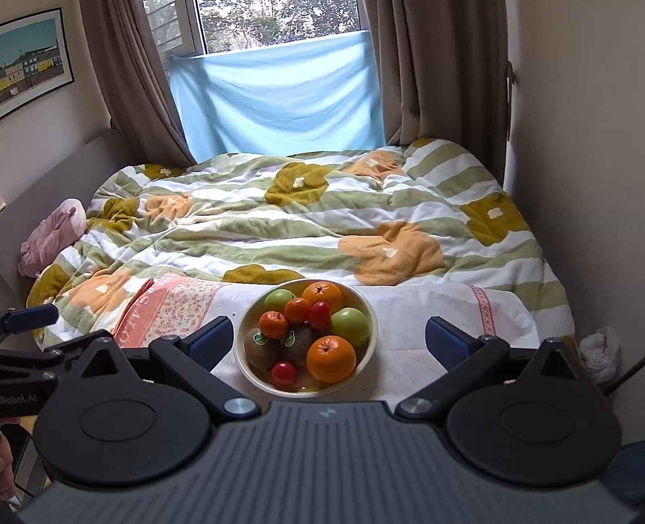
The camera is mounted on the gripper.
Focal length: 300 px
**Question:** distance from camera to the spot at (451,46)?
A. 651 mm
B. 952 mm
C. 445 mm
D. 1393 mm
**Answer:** B. 952 mm

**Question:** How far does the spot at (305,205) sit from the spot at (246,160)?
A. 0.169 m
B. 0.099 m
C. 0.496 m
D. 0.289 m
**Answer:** C. 0.496 m

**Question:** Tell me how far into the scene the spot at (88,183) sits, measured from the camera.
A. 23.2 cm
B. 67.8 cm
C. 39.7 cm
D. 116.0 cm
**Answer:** D. 116.0 cm

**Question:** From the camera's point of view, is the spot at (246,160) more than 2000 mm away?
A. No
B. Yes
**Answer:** A. No

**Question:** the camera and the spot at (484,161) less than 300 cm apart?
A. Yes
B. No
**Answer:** A. Yes

